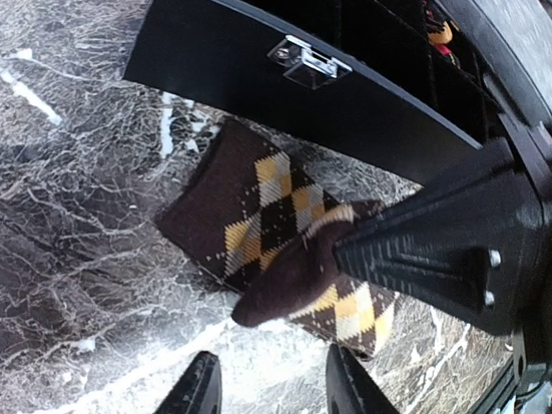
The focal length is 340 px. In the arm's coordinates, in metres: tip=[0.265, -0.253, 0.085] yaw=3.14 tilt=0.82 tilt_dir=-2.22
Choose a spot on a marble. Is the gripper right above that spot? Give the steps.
Marble: at (84, 315)
Where the gripper would land: (189, 321)
Gap right in the picture: about -0.051 m
Gap up in the picture: about 0.004 m
Picture right, in the arm's axes = (cos(yaw), sin(yaw)) = (cos(3.14), sin(3.14)) = (-1.000, 0.002)
Picture up, in the arm's axes = (-sin(yaw), cos(yaw)) = (-0.002, -1.000)
Move = gap right * picture right + gap up * picture up = -0.051 * (-1.000, 0.002) + 0.004 * (-0.002, -1.000) = (0.051, -0.004) m
Target = tip + move = (0.265, -0.253) + (0.051, -0.004) = (0.316, -0.257) m
Distance to move = sqrt(0.051^2 + (-0.004)^2) = 0.051 m
Lined up (within 0.02 m)? 0.051 >= 0.02, so no
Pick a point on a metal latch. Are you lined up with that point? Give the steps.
Metal latch: at (311, 69)
Where the gripper would land: (189, 321)
Gap right in the picture: about 0.017 m
Gap up in the picture: about 0.098 m
Picture right, in the arm's axes = (cos(yaw), sin(yaw)) = (cos(3.14), sin(3.14)) = (-1.000, 0.002)
Picture up, in the arm's axes = (-sin(yaw), cos(yaw)) = (-0.002, -1.000)
Move = gap right * picture right + gap up * picture up = 0.017 * (-1.000, 0.002) + 0.098 * (-0.002, -1.000) = (-0.017, -0.098) m
Target = tip + move = (0.265, -0.253) + (-0.017, -0.098) = (0.248, -0.351) m
Distance to move = sqrt((-0.017)^2 + (-0.098)^2) = 0.099 m
Lined up (within 0.02 m)? 0.099 >= 0.02, so no
